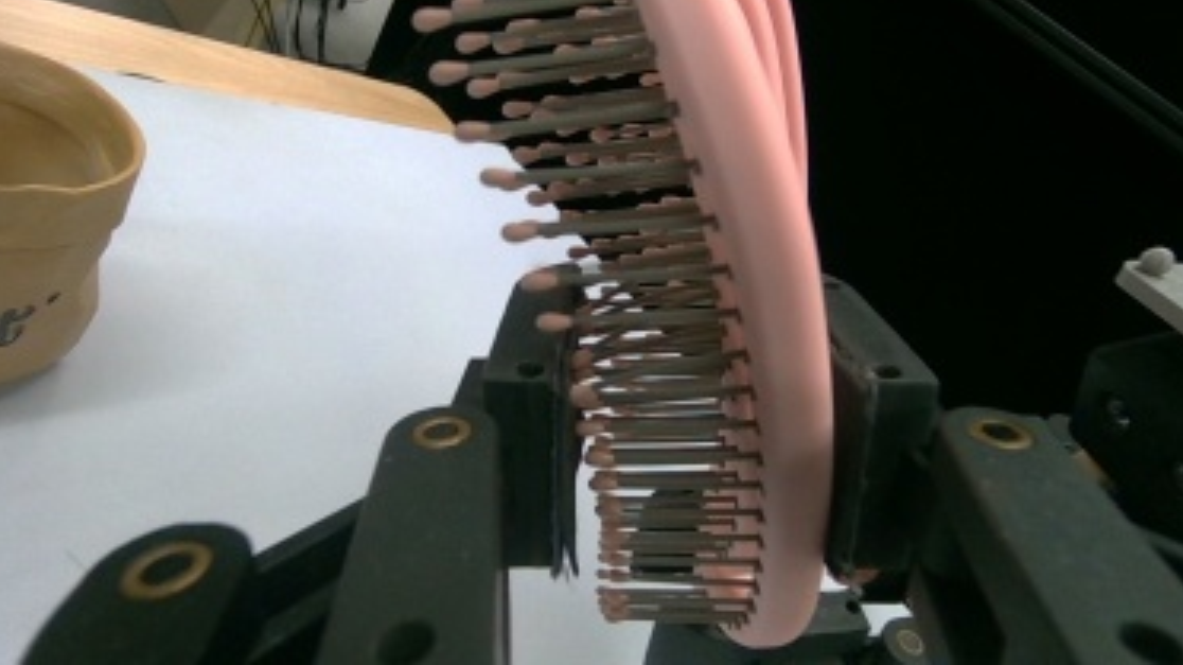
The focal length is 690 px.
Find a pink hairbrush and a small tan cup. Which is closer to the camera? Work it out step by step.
Pink hairbrush: at (704, 268), depth: about 7.9 cm
Small tan cup: at (36, 138), depth: about 20.1 cm
Comparison: 7.9 < 20.1
Answer: pink hairbrush
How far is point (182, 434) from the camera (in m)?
0.22
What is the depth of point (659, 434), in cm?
8.6
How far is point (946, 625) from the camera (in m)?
0.07
